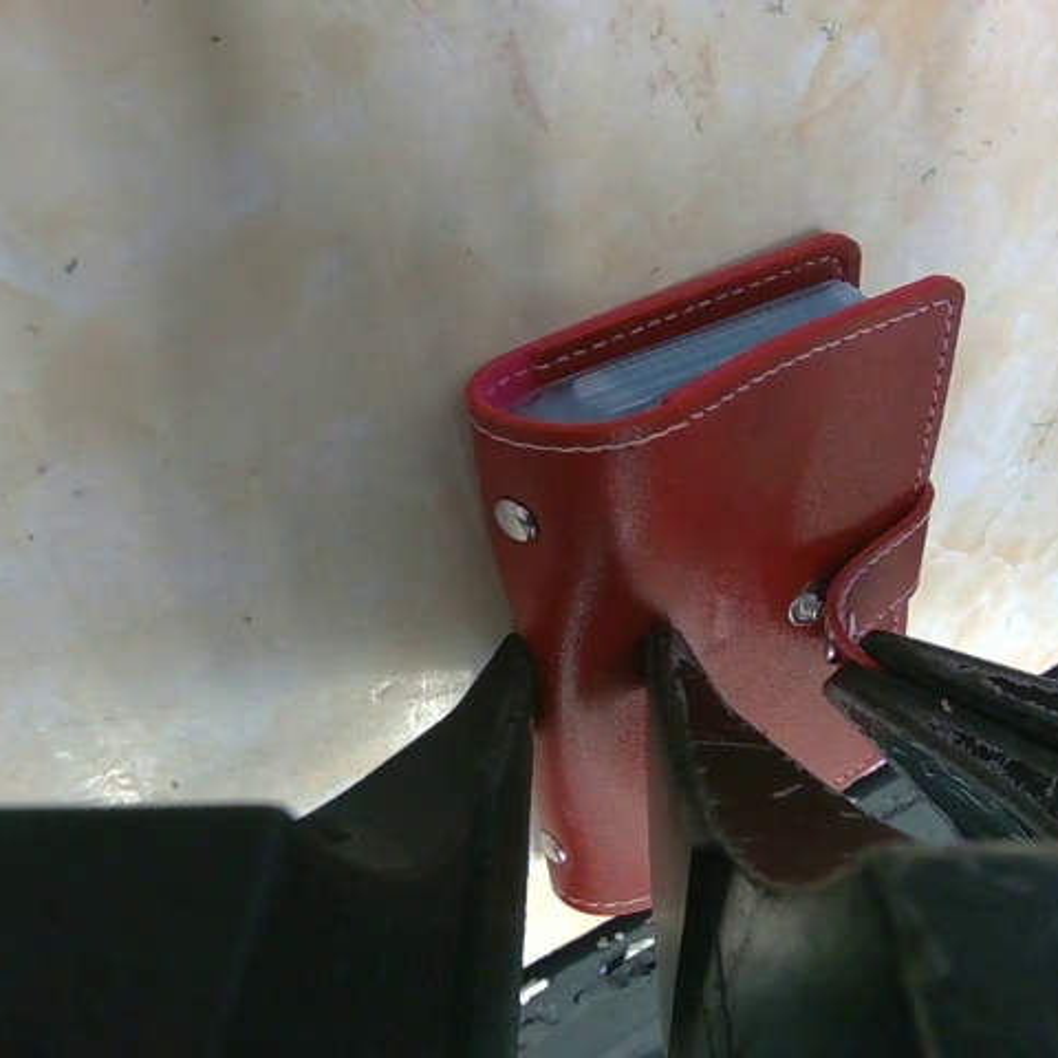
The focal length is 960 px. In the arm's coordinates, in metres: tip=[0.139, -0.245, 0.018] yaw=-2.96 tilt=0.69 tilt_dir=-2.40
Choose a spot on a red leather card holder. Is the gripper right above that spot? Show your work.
Red leather card holder: pixel (739, 497)
Where the gripper would land: (595, 652)
Gap right in the image: about 0.015 m
Gap up in the image: about 0.029 m
Image right, in the arm's axes = (cos(yaw), sin(yaw)) = (cos(-2.96), sin(-2.96)) = (-0.984, -0.181)
Image up, in the arm's axes = (-sin(yaw), cos(yaw)) = (0.181, -0.984)
Move = gap right * image right + gap up * image up = 0.015 * (-0.984, -0.181) + 0.029 * (0.181, -0.984) = (-0.010, -0.031) m
Target = tip + move = (0.139, -0.245) + (-0.010, -0.031) = (0.129, -0.276) m
Distance to move = sqrt((-0.010)^2 + (-0.031)^2) = 0.033 m
Lined up (within 0.02 m)? 0.033 >= 0.02, so no
